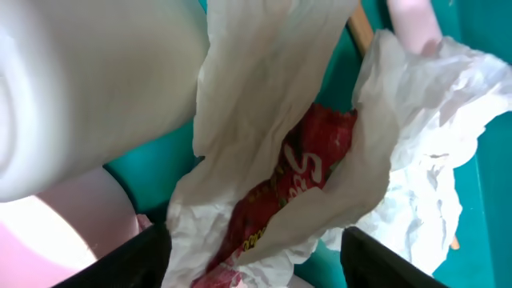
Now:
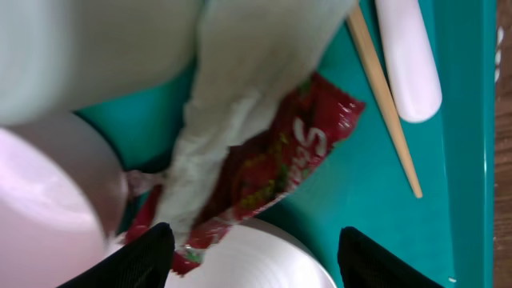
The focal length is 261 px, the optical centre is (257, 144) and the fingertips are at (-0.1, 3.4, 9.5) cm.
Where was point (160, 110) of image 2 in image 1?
[171, 155]
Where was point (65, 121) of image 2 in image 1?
[87, 178]
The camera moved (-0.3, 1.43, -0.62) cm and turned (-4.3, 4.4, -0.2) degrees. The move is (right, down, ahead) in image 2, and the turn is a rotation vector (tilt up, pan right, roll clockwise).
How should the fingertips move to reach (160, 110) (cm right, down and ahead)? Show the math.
In image 1: (171, 155)
Lens distortion: small
Corrected for the turn = (171, 155) rotated by (4.3, -4.4, 0.2) degrees = (148, 135)
Parallax in y = 135 - 110 = 25 px
Pixels from centre = 135 - 144 = -9 px
Depth = (focal length × move down - pixels from centre × move ahead) / parallax = (261 × 1.43 - (-9) × (-0.62)) / 25 = (373.23 - 5.58) / 25 = 367.65 / 25 = 14.7 cm
Right of the camera = (x - centre x) × depth / focal length = (160 - 257) × 14.7 / 261 = -5.5 cm
Down from the camera = (y - centre y) × depth / focal length = (110 - 144) × 14.7 / 261 = -1.9 cm
Offset = (right, down, depth) - fingertips = (-5.5, -1.9, 14.7) - (-0.1, 3.4, 9.5) = (-5.4, -5.3, 5.2) cm
Between the fingers? no
